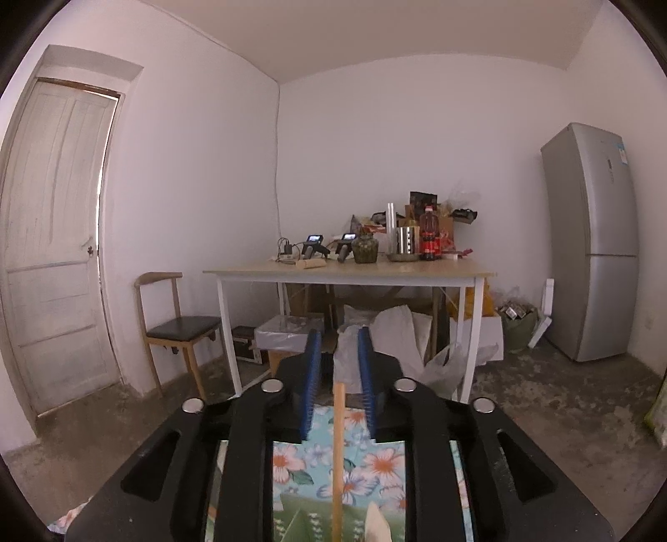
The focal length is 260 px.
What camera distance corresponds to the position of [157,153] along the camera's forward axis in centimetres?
120.6

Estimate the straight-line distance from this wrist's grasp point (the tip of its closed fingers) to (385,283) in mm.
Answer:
710

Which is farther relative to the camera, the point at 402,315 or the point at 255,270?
the point at 402,315

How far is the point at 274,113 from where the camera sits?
2289mm

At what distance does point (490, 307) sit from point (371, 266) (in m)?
1.08

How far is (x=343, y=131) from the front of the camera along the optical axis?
6.844 ft

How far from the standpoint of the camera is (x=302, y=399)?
77mm

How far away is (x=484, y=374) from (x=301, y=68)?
3.13 meters

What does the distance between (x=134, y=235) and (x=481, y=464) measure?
1672mm

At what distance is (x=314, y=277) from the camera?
91.1cm

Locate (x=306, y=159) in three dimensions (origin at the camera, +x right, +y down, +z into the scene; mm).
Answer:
(-328, -1097, 2258)

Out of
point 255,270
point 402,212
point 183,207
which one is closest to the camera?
point 255,270

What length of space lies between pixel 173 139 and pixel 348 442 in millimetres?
1913

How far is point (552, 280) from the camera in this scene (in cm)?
141.8

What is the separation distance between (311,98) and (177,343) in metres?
2.47

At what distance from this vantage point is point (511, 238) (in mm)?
1667

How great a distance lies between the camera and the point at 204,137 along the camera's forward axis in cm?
155.0

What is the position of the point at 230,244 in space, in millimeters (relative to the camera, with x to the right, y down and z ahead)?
(-868, -233, 1879)

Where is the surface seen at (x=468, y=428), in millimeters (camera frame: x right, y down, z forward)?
(40, 48, 62)

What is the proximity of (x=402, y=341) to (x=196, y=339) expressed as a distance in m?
1.06

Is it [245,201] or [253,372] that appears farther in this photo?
[245,201]

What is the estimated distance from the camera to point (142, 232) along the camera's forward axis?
1179mm

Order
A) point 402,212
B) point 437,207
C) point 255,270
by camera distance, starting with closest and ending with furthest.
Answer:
point 255,270, point 437,207, point 402,212

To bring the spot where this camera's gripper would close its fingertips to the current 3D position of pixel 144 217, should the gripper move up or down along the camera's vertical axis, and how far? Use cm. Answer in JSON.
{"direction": "up", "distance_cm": 38.3}

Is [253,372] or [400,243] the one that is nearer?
[400,243]

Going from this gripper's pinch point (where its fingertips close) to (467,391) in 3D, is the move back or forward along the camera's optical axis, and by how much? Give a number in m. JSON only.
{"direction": "forward", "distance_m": 0.628}

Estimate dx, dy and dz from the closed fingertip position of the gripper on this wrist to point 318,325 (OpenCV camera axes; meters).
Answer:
(-0.117, 0.226, 1.177)
